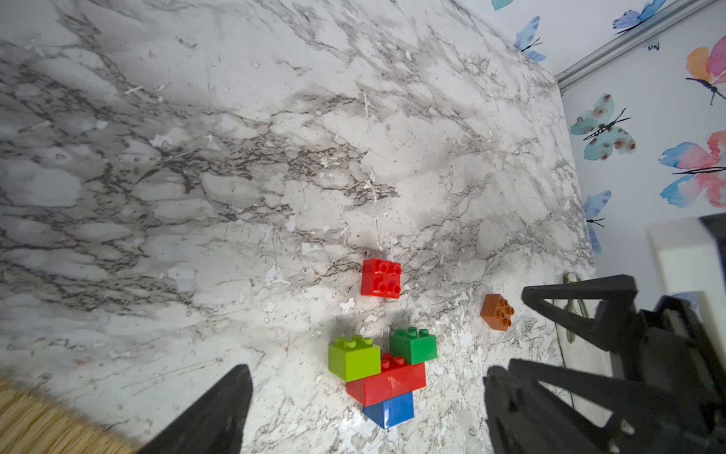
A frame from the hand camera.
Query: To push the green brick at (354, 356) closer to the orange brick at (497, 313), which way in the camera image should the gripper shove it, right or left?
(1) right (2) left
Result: 1
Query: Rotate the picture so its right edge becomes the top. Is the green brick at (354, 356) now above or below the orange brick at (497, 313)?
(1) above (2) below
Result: 2
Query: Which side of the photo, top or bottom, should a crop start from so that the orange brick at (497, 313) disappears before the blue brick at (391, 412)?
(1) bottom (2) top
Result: 2
